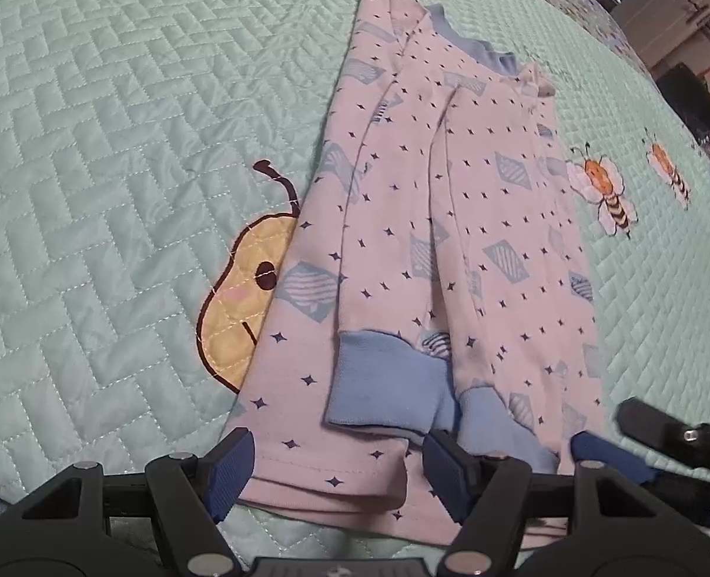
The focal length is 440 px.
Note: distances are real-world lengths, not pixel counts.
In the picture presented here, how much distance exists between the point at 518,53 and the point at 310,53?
323 mm

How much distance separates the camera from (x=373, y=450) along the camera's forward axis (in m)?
0.173

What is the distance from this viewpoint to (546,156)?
1.119 feet

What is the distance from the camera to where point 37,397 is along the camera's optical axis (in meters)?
0.130

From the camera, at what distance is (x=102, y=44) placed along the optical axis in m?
0.214

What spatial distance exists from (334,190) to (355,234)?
0.025 metres

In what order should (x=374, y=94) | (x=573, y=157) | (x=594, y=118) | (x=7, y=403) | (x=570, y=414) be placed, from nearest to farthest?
(x=7, y=403) < (x=570, y=414) < (x=374, y=94) < (x=573, y=157) < (x=594, y=118)

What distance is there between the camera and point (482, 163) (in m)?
0.281

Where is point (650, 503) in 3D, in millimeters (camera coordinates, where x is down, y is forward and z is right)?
(41, 65, 60)

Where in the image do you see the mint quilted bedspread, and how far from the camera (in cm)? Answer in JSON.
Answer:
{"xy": [81, 167], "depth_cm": 17.7}

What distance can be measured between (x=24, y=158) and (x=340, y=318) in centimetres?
17.7

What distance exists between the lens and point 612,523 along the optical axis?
0.201ft

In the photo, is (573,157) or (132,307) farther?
(573,157)

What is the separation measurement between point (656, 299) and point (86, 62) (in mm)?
503

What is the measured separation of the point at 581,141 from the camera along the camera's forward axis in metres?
0.419

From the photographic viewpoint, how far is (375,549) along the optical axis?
0.533 feet

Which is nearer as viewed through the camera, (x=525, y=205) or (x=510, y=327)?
(x=510, y=327)

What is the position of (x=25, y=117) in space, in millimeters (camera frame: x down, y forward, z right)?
(-98, 173, -174)
